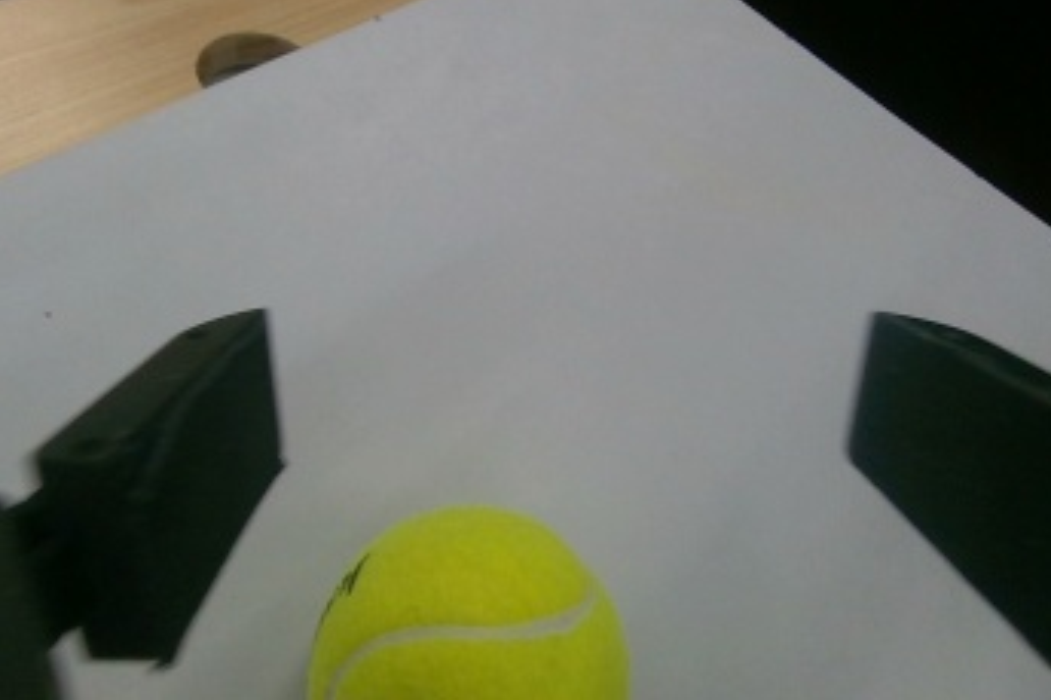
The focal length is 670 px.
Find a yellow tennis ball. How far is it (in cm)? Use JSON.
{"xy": [468, 615], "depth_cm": 11.8}
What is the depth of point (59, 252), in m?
0.199
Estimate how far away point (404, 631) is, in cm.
11.7
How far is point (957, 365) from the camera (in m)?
0.078
